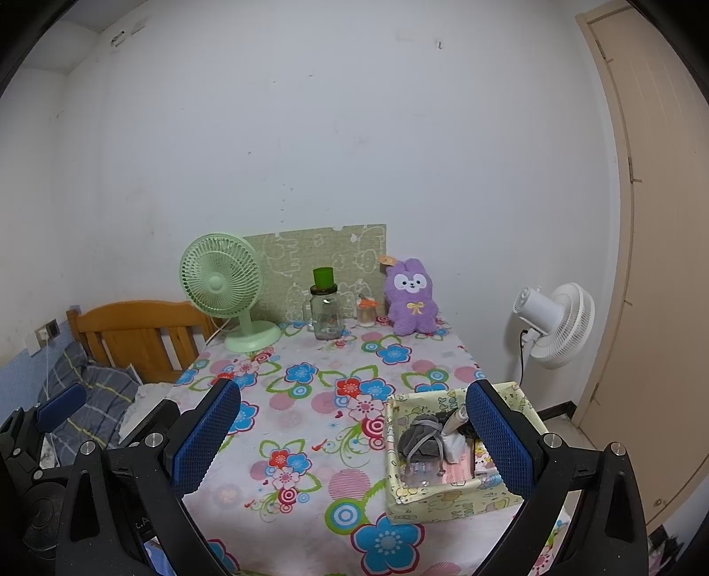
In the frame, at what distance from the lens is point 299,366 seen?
61.0cm

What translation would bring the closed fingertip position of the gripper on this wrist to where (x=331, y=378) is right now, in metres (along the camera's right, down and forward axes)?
(-0.046, 0.120, 0.427)

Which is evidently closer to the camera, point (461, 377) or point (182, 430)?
point (182, 430)

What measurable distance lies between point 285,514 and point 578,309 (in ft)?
2.74

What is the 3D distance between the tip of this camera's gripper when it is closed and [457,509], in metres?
0.24

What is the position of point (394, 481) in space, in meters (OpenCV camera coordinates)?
(0.040, 0.171, 0.221)

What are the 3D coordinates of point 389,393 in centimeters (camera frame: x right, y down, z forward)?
(7.0, 17.0, 49.6)

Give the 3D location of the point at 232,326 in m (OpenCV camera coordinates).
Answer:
(-0.398, 0.076, 0.843)

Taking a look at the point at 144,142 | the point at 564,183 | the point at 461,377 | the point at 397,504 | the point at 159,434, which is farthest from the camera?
the point at 564,183

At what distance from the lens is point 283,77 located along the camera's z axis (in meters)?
0.59

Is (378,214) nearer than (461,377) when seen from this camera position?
No

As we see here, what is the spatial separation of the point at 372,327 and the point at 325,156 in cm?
50.7

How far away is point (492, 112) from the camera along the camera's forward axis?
63.0cm

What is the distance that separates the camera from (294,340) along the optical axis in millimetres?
733

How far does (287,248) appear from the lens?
2.562 ft

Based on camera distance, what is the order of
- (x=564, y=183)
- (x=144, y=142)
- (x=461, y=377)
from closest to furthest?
(x=461, y=377) → (x=144, y=142) → (x=564, y=183)

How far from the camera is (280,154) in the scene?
68.3 cm

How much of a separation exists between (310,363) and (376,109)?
2.359 ft

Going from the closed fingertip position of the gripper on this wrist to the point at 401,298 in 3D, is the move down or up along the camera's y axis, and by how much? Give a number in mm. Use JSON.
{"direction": "up", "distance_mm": 49}

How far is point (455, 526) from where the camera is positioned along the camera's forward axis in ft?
0.74

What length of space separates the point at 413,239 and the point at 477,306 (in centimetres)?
32.1

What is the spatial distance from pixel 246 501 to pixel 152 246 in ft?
2.84

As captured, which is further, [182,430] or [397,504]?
[397,504]

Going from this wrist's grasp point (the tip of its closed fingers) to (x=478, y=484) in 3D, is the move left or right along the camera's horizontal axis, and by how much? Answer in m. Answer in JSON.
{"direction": "right", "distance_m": 0.119}

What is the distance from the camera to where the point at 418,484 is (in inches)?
10.66

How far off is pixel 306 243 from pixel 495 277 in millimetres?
617

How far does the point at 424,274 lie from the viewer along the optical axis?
0.75 meters
